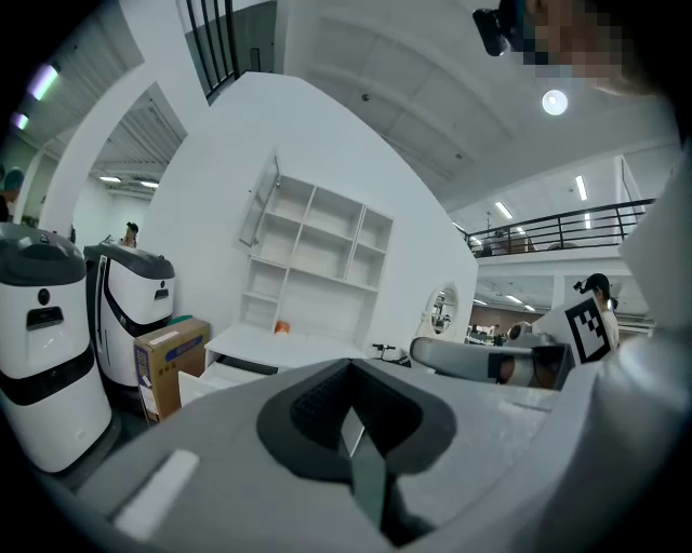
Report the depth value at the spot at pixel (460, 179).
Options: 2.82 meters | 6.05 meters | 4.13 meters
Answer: 4.13 meters
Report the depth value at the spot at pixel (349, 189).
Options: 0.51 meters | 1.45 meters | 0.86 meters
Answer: 1.45 meters
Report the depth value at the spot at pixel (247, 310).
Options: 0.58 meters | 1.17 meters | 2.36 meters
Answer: 1.17 meters
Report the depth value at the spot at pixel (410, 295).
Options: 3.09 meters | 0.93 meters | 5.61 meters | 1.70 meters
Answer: 1.70 meters
